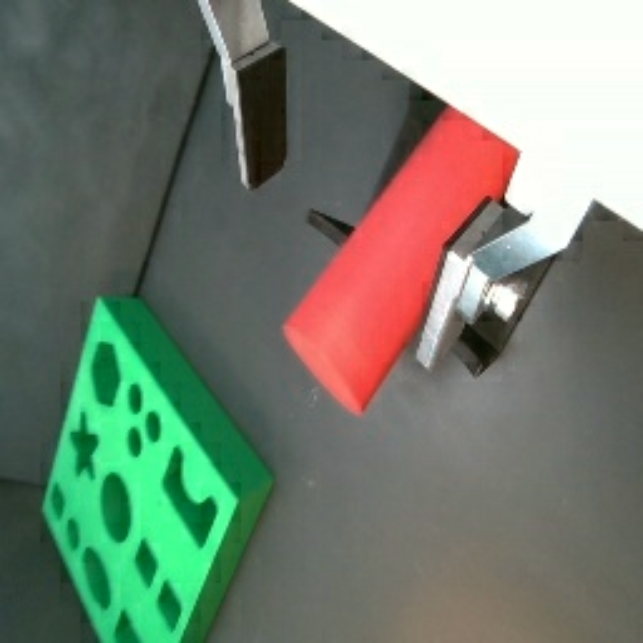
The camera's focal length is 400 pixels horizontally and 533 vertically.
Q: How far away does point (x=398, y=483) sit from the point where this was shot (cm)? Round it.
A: about 29 cm
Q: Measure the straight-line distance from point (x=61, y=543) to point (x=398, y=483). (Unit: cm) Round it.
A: about 40 cm
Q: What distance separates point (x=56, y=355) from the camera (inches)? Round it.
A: about 18 in
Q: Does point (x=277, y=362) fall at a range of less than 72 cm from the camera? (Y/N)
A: Y
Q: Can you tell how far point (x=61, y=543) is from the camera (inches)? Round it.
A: about 18 in
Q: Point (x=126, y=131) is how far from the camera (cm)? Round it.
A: about 38 cm
